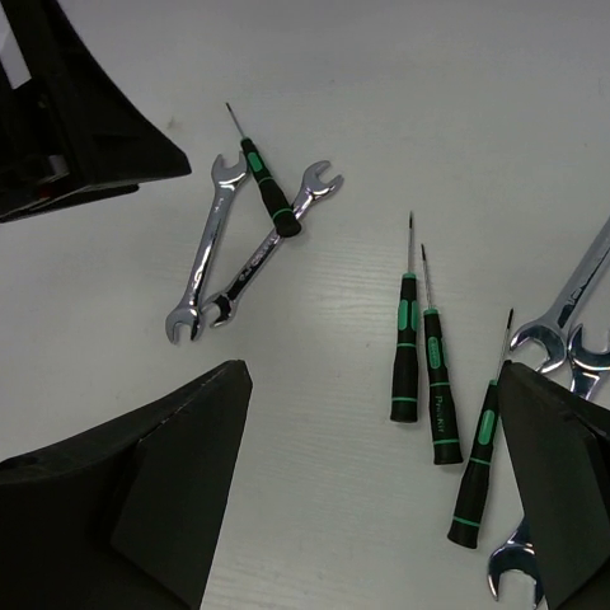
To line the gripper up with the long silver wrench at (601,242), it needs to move 15 centimetres right.
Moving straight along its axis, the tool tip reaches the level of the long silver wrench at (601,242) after 16 centimetres.
